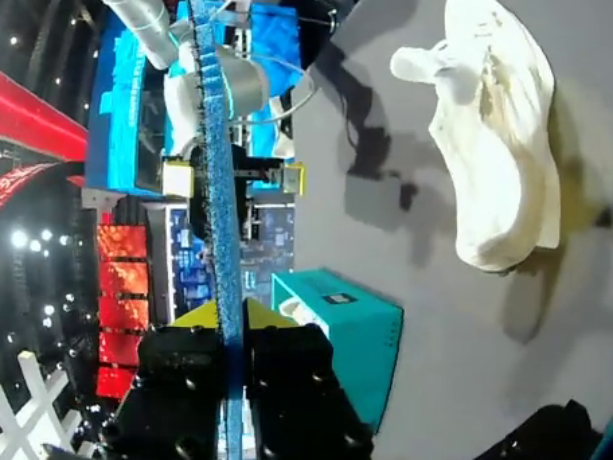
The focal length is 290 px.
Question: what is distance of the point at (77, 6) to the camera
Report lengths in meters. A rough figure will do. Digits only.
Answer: 2.75

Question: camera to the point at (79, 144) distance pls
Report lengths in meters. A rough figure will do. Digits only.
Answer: 3.34

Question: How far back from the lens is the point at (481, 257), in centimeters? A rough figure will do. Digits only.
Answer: 19

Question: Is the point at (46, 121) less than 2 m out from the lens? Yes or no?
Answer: No.

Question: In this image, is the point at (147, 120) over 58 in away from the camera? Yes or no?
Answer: Yes.

